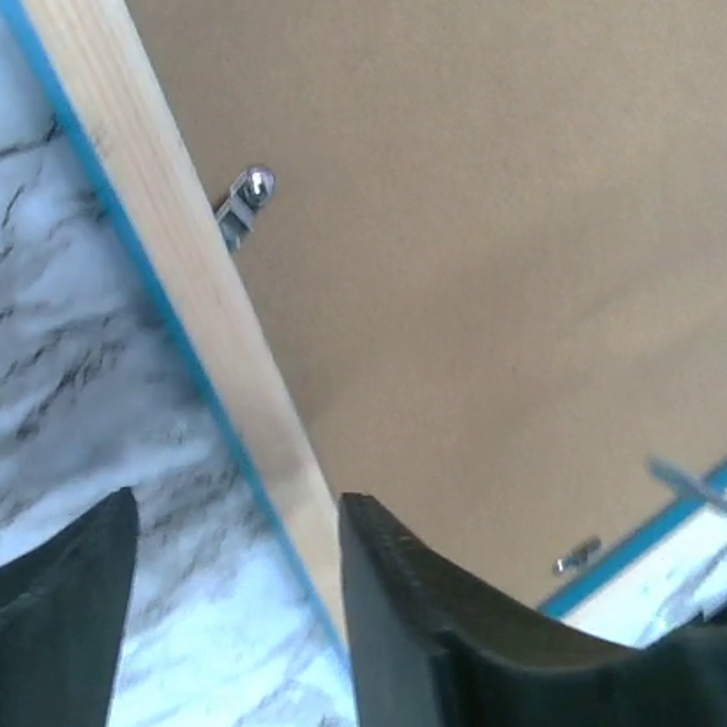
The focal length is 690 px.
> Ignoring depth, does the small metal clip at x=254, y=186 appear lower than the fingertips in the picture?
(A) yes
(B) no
B
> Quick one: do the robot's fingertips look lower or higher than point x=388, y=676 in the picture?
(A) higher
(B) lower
A
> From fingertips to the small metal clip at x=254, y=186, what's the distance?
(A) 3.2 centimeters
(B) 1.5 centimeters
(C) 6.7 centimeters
C
